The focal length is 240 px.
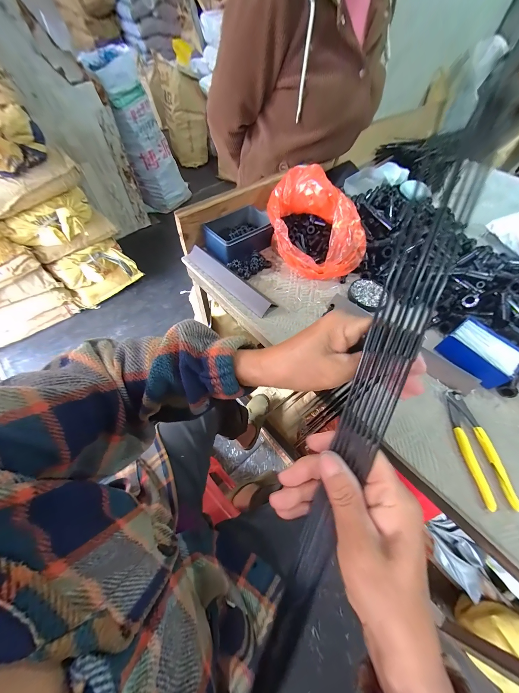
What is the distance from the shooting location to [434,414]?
390mm

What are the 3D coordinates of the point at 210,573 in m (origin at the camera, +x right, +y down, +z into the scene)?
(-0.067, 0.309, 0.327)

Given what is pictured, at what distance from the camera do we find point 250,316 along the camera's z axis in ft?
1.576

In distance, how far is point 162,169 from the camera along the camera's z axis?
79.69 inches

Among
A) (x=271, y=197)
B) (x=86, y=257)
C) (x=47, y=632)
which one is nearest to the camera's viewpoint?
(x=47, y=632)

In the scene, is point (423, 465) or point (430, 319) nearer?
point (423, 465)

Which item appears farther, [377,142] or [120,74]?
[120,74]

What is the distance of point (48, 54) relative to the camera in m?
1.312

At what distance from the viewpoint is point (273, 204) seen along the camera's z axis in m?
0.567

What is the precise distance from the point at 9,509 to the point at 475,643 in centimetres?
110.4

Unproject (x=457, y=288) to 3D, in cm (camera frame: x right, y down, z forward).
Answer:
(40.6, -11.9, 49.0)

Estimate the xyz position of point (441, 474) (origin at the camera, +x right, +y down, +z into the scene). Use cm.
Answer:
(26.1, 18.2, 34.3)

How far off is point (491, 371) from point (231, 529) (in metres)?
0.563

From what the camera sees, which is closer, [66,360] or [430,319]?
[66,360]

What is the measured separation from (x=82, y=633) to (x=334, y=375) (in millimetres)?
206

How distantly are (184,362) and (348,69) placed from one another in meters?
0.750

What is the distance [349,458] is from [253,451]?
1002 millimetres

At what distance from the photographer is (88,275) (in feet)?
4.836

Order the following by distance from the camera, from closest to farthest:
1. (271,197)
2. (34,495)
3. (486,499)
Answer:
(34,495) → (486,499) → (271,197)

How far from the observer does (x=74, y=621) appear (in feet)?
0.415

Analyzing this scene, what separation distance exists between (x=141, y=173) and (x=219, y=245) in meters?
2.301

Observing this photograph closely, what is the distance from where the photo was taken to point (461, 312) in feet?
1.550

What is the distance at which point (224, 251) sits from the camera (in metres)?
0.537
